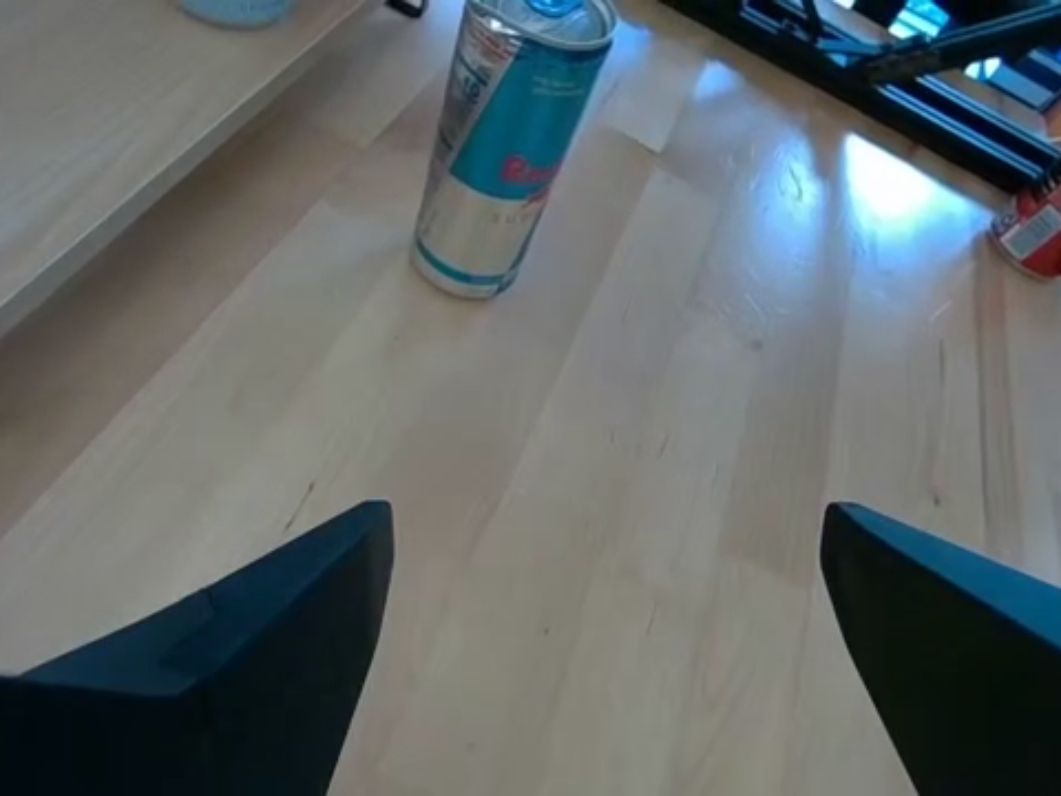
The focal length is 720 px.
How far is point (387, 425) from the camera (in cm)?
28.9
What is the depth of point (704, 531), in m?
0.312
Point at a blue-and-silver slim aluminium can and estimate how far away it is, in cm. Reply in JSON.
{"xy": [536, 43], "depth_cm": 23.5}
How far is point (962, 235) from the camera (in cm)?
52.0
